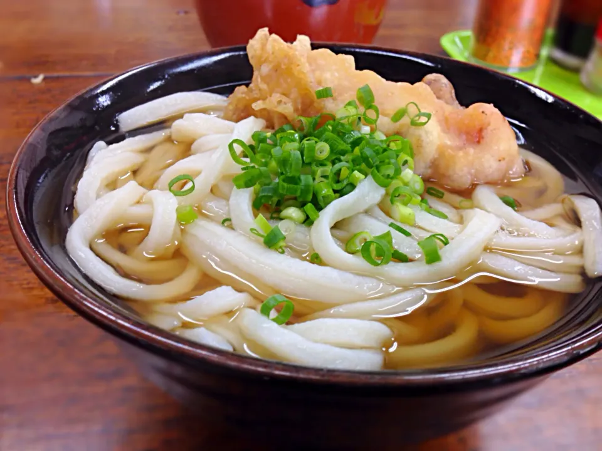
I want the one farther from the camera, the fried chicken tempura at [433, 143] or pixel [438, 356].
the fried chicken tempura at [433, 143]

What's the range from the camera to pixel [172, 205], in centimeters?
23.5 centimeters

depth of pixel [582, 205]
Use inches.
10.0 inches

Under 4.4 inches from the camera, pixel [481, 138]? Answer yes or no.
no

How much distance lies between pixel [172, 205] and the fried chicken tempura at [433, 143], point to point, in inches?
3.4 inches

